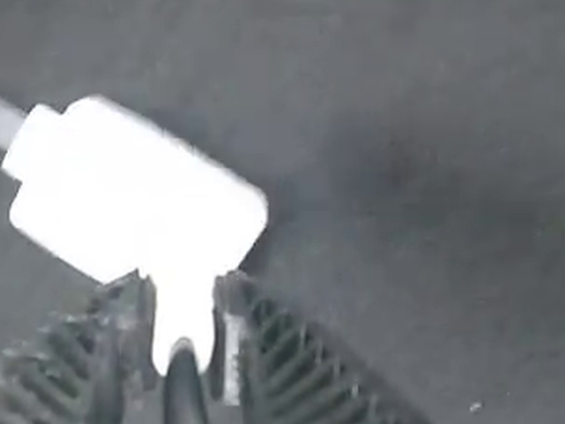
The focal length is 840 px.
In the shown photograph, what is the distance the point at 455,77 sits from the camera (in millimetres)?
197

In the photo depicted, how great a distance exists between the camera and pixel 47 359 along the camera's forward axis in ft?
0.35

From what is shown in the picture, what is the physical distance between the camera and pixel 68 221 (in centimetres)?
16.4

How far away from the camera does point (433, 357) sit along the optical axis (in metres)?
0.21

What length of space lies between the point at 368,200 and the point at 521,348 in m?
0.05

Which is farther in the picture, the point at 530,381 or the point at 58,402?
the point at 530,381

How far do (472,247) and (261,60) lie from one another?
0.07m

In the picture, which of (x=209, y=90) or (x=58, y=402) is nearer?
(x=58, y=402)

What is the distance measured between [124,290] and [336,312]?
91mm

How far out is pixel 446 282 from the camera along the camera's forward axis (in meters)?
0.21

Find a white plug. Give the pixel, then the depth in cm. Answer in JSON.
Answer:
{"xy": [135, 208], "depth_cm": 15.8}

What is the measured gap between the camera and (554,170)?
20.4 cm

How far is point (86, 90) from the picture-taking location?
191 millimetres

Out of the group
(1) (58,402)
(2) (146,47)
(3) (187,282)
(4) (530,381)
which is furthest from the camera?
(4) (530,381)

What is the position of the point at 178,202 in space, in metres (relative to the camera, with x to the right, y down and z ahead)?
(-0.019, -0.002, 0.156)

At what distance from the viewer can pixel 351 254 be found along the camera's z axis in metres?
0.20

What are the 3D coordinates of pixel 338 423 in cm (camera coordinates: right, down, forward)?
(0.6, 2.4, 9.8)

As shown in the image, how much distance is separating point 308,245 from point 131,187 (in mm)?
59
